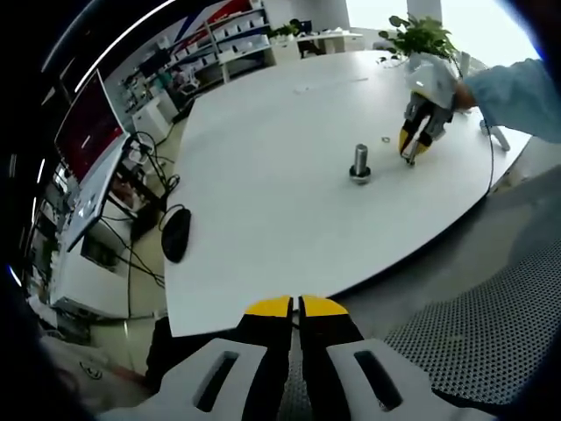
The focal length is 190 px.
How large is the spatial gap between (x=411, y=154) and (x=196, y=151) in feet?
1.826

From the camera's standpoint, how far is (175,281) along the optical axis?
0.919 feet

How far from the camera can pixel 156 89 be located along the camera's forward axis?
2.278 metres

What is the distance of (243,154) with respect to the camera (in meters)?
0.411

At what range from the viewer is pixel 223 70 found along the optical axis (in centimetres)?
208.3

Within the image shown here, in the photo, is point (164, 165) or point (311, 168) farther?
point (164, 165)

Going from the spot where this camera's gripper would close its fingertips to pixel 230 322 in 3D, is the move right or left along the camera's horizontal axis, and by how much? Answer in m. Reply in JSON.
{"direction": "left", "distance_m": 0.086}

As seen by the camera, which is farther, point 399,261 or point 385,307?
point 399,261

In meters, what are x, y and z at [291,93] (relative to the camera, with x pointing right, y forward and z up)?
(0.002, 0.550, 0.422)

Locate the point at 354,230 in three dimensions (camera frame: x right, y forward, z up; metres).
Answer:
(0.093, 0.260, -0.023)

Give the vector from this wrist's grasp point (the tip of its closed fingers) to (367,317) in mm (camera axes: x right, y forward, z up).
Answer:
(99, 69, -80)

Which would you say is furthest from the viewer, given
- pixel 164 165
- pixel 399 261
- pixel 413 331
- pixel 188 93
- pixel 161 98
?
pixel 188 93

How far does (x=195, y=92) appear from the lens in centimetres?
310.9

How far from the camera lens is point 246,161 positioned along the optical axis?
1.290 ft

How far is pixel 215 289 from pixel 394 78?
0.914 meters

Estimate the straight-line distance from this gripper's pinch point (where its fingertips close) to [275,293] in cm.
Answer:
13.0

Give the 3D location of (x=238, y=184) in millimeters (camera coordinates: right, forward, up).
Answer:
(-105, 362, 60)

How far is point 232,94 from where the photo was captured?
0.700 m

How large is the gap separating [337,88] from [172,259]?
680mm

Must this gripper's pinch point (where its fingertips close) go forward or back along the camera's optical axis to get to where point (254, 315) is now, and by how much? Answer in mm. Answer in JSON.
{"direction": "back", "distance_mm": 41}

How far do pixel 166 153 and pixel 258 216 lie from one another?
2784 mm

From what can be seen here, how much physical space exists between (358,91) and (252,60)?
459.8cm

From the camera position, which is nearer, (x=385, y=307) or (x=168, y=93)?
(x=385, y=307)

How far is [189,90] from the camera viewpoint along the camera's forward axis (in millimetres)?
3008

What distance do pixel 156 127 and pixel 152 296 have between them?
107.42 inches

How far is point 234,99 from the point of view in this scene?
0.650 m

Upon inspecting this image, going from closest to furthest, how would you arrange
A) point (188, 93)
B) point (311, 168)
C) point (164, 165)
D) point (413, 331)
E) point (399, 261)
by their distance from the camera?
point (413, 331) < point (399, 261) < point (311, 168) < point (164, 165) < point (188, 93)
